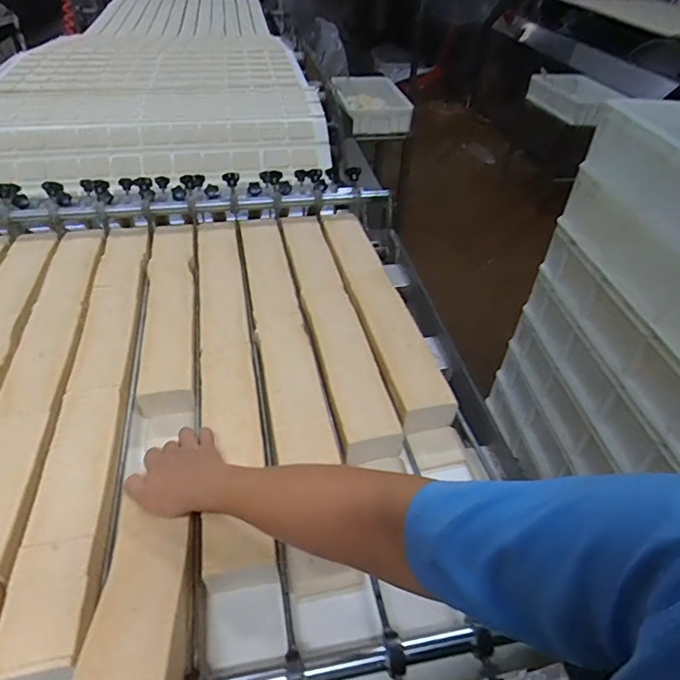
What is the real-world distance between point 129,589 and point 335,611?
222mm

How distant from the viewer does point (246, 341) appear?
29.59 inches

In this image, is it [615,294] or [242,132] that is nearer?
[615,294]

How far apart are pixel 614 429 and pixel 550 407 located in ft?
0.855

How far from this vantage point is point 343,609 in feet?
1.785

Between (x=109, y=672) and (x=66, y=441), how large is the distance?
11.91 inches

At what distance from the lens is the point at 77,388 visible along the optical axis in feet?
2.227

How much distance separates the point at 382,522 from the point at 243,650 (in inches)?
9.35

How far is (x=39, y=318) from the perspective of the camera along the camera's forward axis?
2.563ft

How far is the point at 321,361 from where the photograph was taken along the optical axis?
724 mm

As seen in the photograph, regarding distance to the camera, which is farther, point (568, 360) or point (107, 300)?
point (568, 360)

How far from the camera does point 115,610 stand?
0.455m

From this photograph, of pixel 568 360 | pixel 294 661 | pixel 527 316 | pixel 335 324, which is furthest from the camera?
pixel 527 316

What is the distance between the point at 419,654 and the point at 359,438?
0.779 feet

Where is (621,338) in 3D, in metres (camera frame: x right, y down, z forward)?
(0.604, -0.002, 1.034)

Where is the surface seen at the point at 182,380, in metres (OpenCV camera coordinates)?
(-0.226, 0.058, 0.694)

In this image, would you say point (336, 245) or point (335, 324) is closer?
point (335, 324)

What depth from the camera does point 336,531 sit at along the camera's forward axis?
1.312 ft

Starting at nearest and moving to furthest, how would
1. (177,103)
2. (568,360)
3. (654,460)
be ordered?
(654,460) → (568,360) → (177,103)

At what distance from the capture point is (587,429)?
1125 millimetres

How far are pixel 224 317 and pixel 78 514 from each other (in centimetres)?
36.0

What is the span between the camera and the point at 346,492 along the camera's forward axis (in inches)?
16.26

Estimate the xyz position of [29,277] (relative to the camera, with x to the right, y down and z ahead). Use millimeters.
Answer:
(-549, -111, 852)
